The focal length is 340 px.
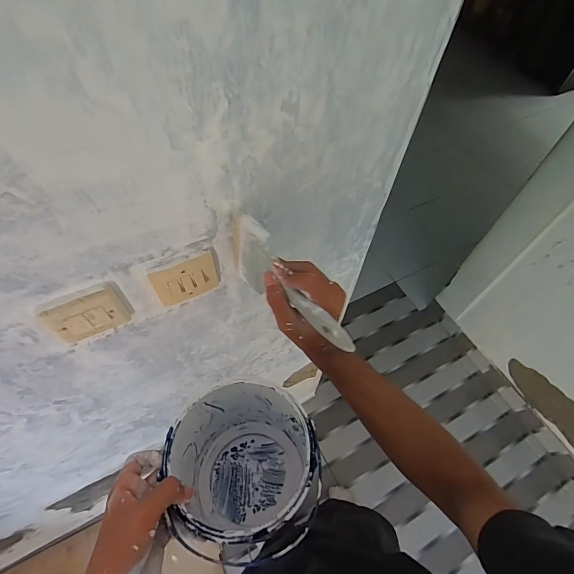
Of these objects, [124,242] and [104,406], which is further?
[104,406]

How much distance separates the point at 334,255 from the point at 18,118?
0.458m

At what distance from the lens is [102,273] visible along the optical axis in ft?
1.224

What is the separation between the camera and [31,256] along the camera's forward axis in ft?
1.043

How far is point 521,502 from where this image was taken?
5.264ft

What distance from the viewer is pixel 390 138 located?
0.427 m

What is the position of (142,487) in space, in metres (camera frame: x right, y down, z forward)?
(-0.145, 0.201, 0.346)

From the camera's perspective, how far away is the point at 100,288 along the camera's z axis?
1.259 feet

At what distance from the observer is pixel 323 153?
39.0 centimetres

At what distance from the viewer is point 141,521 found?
0.973 ft

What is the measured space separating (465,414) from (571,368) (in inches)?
18.48

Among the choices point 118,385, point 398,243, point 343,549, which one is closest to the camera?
point 343,549

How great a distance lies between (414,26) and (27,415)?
0.710 meters

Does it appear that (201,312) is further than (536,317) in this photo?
No

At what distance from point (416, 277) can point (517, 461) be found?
1027 millimetres

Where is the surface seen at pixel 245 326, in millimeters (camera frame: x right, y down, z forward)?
(-78, 74, 646)

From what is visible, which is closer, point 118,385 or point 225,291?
point 225,291

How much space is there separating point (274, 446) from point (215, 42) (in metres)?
0.492

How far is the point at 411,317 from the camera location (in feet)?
6.417

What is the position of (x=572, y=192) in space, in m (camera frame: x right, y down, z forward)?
(0.883, -0.294, 1.069)

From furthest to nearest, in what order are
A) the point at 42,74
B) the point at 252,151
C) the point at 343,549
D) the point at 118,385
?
the point at 118,385 > the point at 343,549 > the point at 252,151 > the point at 42,74

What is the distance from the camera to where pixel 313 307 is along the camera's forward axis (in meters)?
0.361

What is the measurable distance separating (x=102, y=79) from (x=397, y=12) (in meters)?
0.251
